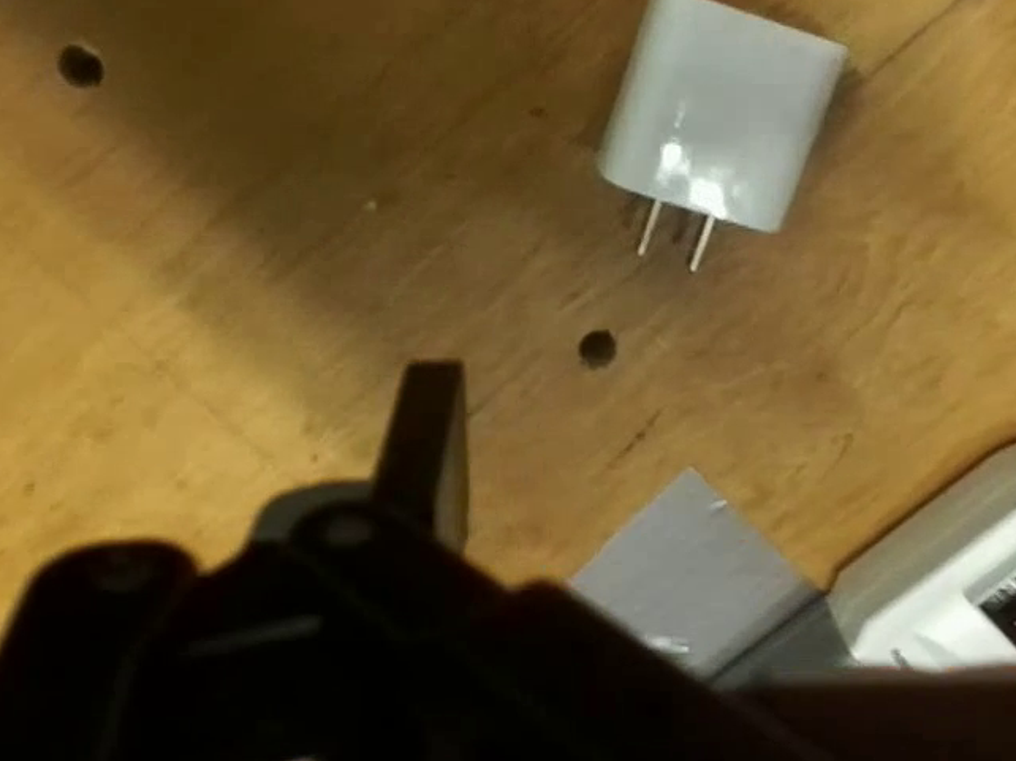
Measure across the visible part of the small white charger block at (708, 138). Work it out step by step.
Real size ≈ 4.2 cm
Opposite edges: (616, 106), (801, 170)
Size in the image = √((801 - 616)² + (170 - 106)²) = 196 px
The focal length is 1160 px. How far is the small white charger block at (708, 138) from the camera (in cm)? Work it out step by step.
Depth = focal length × real size / size in the image = 1160 × 4.2 / 196 = 24.9 cm
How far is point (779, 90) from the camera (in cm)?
24.3
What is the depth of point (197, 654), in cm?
9.7
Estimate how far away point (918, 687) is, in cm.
9.3
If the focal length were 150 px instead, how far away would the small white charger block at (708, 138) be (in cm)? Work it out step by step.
Depth = focal length × real size / size in the image = 150 × 4.2 / 196 = 3.2 cm
